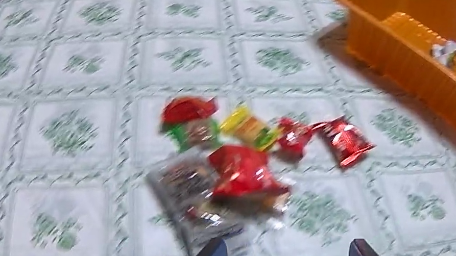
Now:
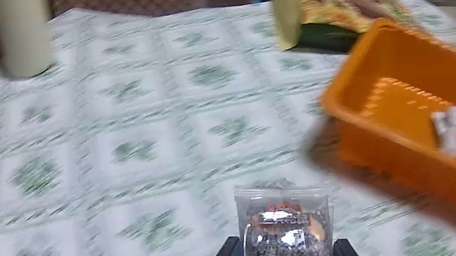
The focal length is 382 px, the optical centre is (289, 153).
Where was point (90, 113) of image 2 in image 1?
out of view
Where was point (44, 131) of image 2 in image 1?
out of view
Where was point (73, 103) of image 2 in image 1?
out of view
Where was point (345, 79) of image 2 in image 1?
out of view
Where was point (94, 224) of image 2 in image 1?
[138, 46]
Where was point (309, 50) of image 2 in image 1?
out of view
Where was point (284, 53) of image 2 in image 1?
out of view
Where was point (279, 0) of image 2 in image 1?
out of view
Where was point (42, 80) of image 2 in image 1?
out of view
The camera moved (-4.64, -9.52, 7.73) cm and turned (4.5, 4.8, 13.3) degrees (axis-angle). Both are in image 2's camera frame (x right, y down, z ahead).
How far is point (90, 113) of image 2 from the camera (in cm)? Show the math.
Same point in image 1: out of view, so can't triangulate
Depth ≈ 34.7 cm
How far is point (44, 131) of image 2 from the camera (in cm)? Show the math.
Same point in image 1: out of view, so can't triangulate
Depth ≈ 32.4 cm
